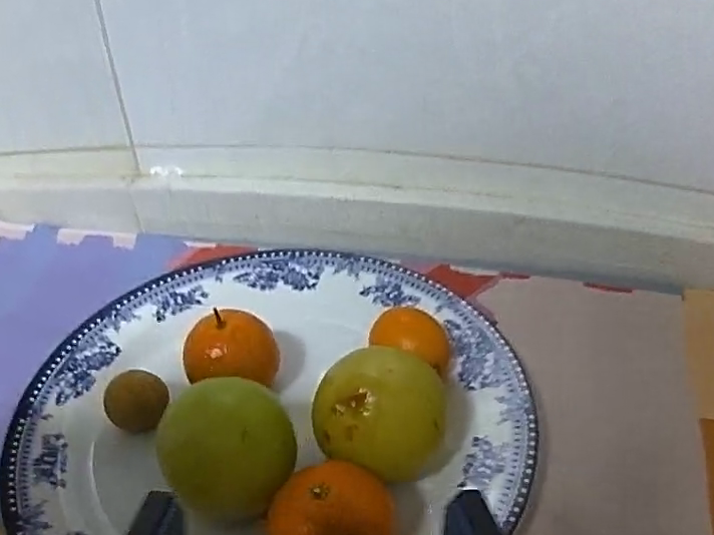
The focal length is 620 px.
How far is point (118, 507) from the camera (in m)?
0.228
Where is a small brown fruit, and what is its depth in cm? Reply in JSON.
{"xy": [135, 398], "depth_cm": 24.9}
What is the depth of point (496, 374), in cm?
25.1
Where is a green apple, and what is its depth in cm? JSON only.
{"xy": [228, 448], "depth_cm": 19.7}
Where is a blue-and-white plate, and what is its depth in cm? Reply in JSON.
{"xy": [65, 441], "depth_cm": 24.9}
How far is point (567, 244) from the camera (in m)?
0.287
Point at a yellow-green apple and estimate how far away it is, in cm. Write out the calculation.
Position in the image: (381, 416)
Opposite edges: (318, 384), (444, 435)
Size in pixels = √((444 - 318)² + (435 - 384)²) = 136 px
Physical size ≈ 4.7 cm
Distance = focal length × physical size / size in pixels = 620 × 4.7 / 136 = 21.4 cm
